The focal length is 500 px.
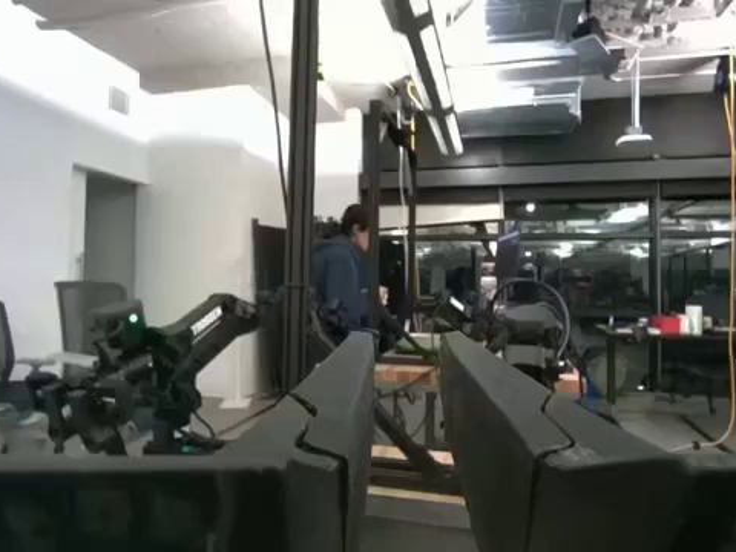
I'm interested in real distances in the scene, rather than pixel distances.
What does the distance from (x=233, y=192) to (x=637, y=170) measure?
3.499 metres

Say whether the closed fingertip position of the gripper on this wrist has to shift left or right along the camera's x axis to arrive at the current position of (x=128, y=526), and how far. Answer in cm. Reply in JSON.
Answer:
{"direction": "left", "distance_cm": 2.8}

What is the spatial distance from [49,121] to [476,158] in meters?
3.465

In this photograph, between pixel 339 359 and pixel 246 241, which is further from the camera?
pixel 246 241

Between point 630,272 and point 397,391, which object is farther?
point 630,272

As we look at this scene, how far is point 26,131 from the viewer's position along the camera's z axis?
346.3 centimetres

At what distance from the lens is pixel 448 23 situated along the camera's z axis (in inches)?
120.67

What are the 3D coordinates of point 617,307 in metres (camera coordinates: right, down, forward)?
(2.178, 0.273, 4.334)

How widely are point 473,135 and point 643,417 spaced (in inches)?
105.47

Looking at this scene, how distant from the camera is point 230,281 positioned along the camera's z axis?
13.828ft

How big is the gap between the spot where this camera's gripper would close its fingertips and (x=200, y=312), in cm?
86.2

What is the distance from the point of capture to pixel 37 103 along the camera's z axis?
3533 millimetres

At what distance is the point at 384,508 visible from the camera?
61.2cm

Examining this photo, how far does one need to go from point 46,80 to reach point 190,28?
1.124m

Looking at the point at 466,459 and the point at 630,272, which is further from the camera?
the point at 630,272

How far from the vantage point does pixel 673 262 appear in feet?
14.006

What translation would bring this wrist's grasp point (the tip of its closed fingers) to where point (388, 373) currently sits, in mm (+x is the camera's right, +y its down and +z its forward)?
(62, 324, 1652)

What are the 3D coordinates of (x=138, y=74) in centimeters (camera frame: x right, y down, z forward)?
(-199.7, -175.8, 430.4)

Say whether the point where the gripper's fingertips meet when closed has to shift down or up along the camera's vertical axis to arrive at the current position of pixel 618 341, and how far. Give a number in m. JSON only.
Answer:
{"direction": "down", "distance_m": 0.465}

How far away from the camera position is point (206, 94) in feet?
14.016

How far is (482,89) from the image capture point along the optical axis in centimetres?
389.8

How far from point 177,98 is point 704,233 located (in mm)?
4715

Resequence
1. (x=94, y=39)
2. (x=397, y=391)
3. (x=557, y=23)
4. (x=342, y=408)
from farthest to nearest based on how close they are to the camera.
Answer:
(x=94, y=39)
(x=557, y=23)
(x=397, y=391)
(x=342, y=408)

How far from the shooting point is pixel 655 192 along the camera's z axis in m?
4.321

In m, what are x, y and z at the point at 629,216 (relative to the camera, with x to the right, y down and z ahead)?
(2.324, -0.526, 4.396)

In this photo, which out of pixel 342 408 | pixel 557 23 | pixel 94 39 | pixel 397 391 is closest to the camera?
pixel 342 408

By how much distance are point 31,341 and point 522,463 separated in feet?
13.579
